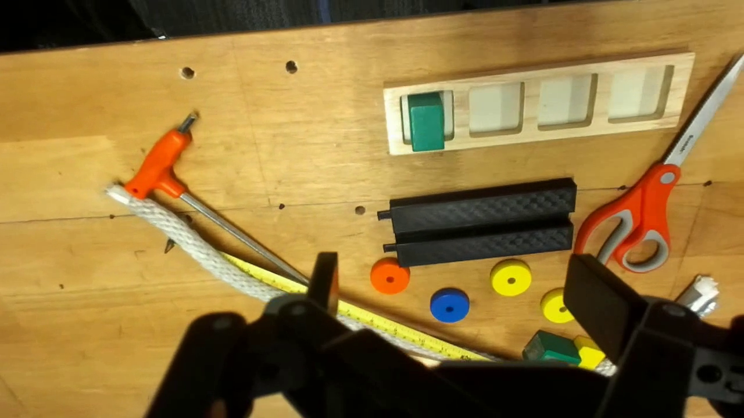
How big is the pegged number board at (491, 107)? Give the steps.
True size ≈ 21.4 cm
Opposite edges: (386, 119), (687, 87)
Size in pixels = √((687 − 386)² + (119 − 87)²) = 303 px
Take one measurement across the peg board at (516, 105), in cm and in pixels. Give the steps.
True size ≈ 21.4 cm
Opposite edges: (385, 119), (687, 88)
Size in pixels = √((687 − 385)² + (119 − 88)²) = 304 px
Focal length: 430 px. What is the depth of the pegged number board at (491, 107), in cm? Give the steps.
Depth = focal length × true size ÷ size in pixels = 430 × 21.4 ÷ 303 = 30.4 cm
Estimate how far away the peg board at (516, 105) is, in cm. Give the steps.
Depth = focal length × true size ÷ size in pixels = 430 × 21.4 ÷ 304 = 30.3 cm
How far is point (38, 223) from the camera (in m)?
0.397
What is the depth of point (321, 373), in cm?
9.7
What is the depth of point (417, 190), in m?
0.366
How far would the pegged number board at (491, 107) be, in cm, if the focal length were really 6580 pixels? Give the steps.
Depth = focal length × true size ÷ size in pixels = 6580 × 21.4 ÷ 303 = 464.7 cm
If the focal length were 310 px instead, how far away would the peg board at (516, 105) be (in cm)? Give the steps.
Depth = focal length × true size ÷ size in pixels = 310 × 21.4 ÷ 304 = 21.8 cm
